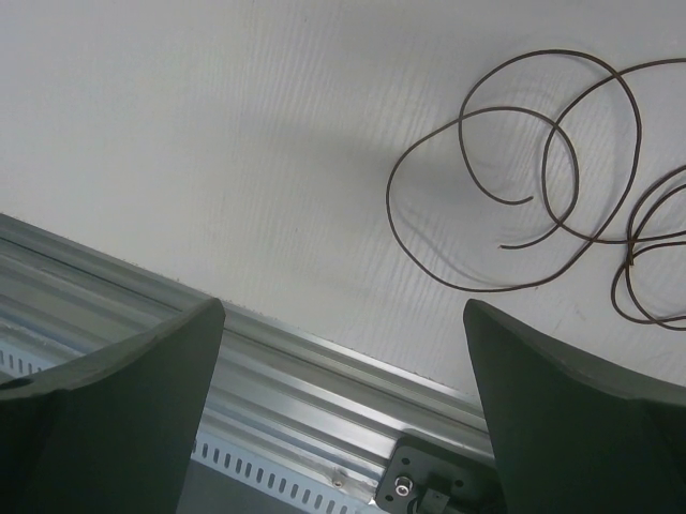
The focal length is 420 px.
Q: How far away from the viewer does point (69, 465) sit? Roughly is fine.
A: 7 centimeters.
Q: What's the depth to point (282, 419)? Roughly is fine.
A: Roughly 33 centimeters from the viewpoint.
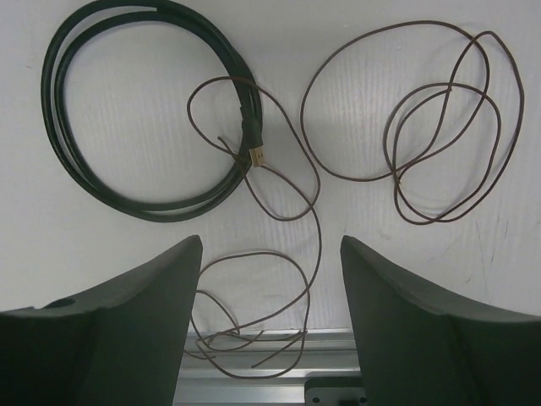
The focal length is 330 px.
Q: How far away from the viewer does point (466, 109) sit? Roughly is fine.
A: 21 centimeters.
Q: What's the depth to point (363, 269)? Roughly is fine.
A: Roughly 11 centimeters from the viewpoint.
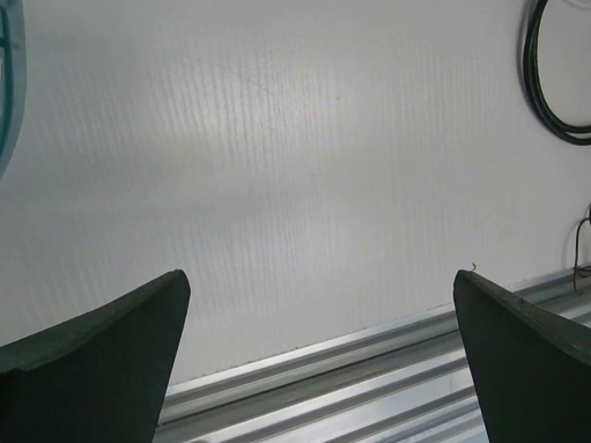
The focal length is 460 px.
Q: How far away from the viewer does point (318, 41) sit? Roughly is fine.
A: 26 centimeters.
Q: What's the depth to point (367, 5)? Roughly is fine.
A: Roughly 26 centimeters from the viewpoint.
